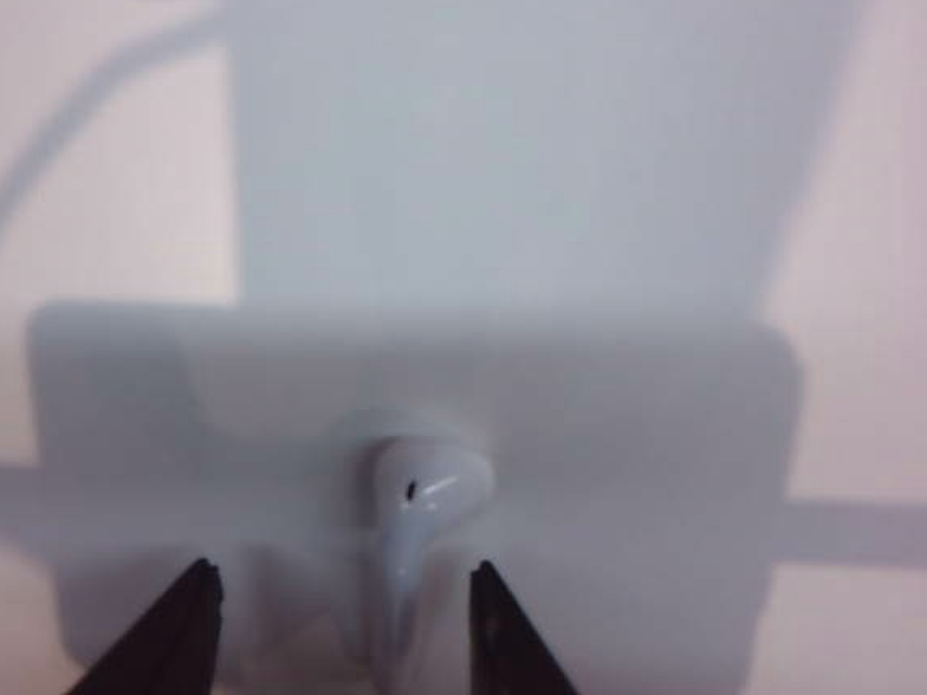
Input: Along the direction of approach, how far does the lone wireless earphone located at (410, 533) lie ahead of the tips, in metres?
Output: 0.012
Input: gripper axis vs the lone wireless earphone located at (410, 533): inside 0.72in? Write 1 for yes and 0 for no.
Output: 1
